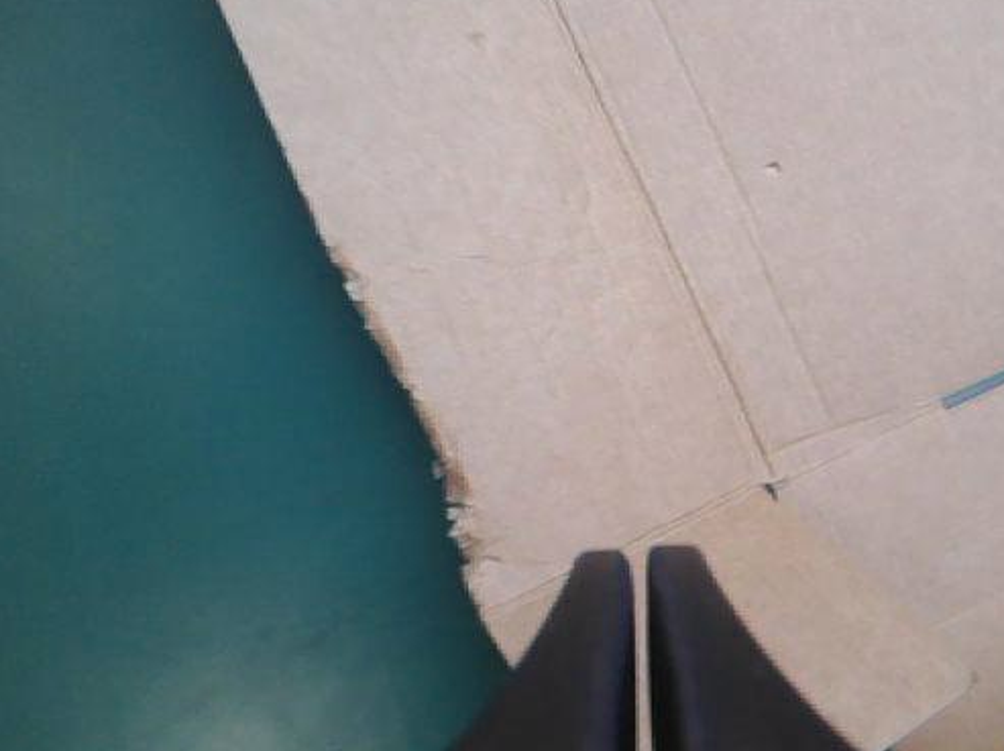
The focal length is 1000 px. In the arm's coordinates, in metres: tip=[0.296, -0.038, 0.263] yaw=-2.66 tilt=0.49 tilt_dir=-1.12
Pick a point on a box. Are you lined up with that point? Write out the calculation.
Box: at (840, 188)
Going straight down, the gripper lands at: (622, 537)
Gap right in the image ≈ 0.073 m
Gap up in the image ≈ 0.109 m
Image right, in the arm's axes = (cos(yaw), sin(yaw)) = (cos(-2.66), sin(-2.66)) = (-0.886, -0.463)
Image up, in the arm's axes = (-sin(yaw), cos(yaw)) = (0.463, -0.886)
Move = gap right × image right + gap up × image up = 0.073 × (-0.886, -0.463) + 0.109 × (0.463, -0.886) = (-0.014, -0.130) m
New position = tip + move = (0.296, -0.038) + (-0.014, -0.130) = (0.282, -0.168) m
Distance to move = √((-0.014)² + (-0.130)²) = 0.131 m
Lined up (within 0.02 m)? 0.131 ≥ 0.02, so no
